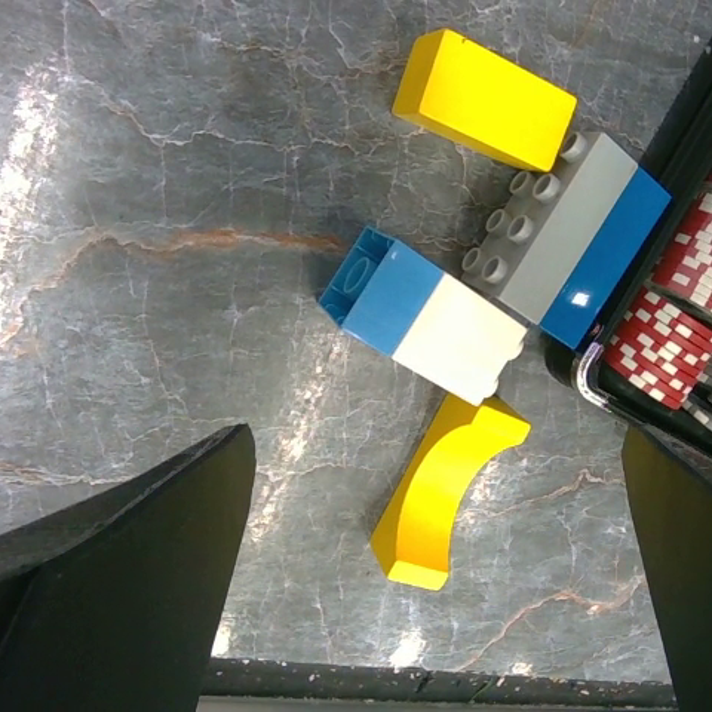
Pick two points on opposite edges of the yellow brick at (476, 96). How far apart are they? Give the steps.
True span ≈ 5.4 cm
Endpoints: (407, 65), (564, 136)
Span in pixels = √((564 - 407)² + (136 - 65)²) = 172 px
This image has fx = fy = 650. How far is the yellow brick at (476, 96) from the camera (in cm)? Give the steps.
Depth = focal length · true span / span in pixels = 650 · 5.4 / 172 = 20.4 cm
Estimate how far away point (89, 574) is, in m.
0.079
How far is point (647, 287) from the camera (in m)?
0.241
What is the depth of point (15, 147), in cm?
17.2
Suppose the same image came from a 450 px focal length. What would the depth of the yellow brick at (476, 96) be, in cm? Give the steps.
Depth = focal length · true span / span in pixels = 450 · 5.4 / 172 = 14.1 cm
